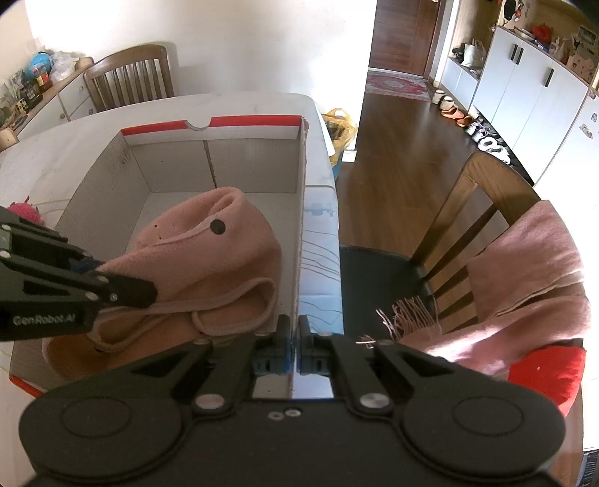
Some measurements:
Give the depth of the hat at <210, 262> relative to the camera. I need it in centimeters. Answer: 20.1 centimeters
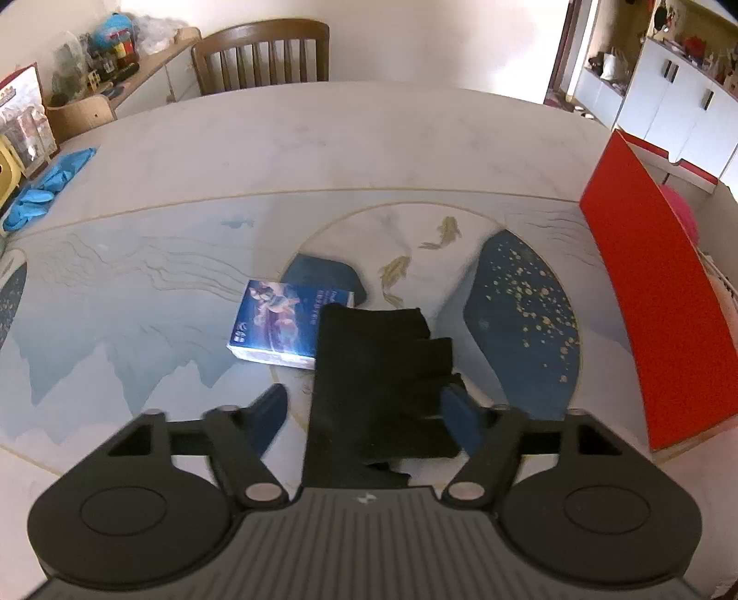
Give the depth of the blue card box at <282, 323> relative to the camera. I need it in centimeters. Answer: 21.6 centimeters
